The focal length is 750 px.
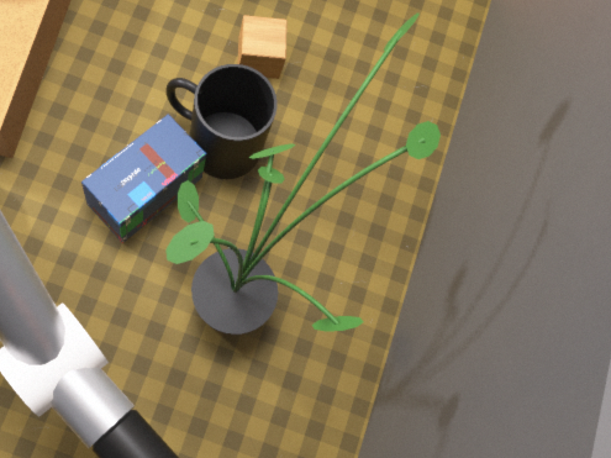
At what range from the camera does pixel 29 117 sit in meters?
0.820

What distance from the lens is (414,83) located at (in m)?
0.928

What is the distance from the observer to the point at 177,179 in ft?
2.504

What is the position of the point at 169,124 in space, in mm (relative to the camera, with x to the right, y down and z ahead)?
(-141, -109, 772)

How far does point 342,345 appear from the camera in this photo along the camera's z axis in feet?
2.682

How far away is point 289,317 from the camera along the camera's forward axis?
814 mm

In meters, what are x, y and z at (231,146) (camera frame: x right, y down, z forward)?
(-0.075, -0.084, 0.755)

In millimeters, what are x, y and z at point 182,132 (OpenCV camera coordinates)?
(-128, -100, 772)

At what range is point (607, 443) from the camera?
38.3 centimetres

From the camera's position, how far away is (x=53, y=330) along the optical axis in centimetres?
52.6

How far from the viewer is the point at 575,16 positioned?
0.647 metres

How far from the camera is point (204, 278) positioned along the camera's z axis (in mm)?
730
